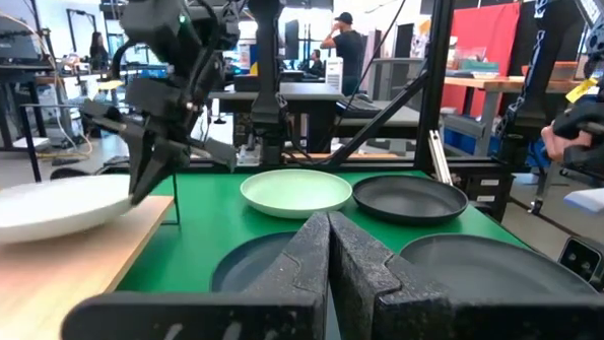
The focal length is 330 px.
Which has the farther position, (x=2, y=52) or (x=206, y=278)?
(x=2, y=52)

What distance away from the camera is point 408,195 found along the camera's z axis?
0.652 meters

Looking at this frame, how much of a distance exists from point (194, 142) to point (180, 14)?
140mm

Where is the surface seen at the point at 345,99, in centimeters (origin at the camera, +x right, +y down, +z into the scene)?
(14.9, -24.0, 113.2)

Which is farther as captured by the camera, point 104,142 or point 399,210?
point 104,142

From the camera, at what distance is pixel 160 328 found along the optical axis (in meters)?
0.034

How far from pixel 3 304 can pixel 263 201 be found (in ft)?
1.237

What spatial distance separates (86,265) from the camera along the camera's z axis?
33.4cm

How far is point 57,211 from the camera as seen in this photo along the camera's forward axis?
0.399m

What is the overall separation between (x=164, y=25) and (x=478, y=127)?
7.819 feet

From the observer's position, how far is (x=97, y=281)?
12.19 inches

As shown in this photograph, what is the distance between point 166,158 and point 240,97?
72.0cm

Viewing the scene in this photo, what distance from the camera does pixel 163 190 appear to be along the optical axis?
638 millimetres

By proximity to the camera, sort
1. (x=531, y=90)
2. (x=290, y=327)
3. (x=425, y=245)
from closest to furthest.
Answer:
(x=290, y=327) → (x=425, y=245) → (x=531, y=90)

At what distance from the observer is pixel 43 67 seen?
3575mm

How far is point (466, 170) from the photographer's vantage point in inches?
30.90

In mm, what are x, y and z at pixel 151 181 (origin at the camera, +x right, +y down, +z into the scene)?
(-176, 13, 382)

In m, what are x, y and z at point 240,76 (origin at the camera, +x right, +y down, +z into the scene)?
(-0.209, -0.315, 1.108)

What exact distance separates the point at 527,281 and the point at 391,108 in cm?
46.9

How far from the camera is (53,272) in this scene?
322mm

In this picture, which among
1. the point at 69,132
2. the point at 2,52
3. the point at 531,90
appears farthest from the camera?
the point at 69,132

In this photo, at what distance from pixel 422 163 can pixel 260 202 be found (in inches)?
16.55

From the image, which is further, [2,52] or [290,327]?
[2,52]
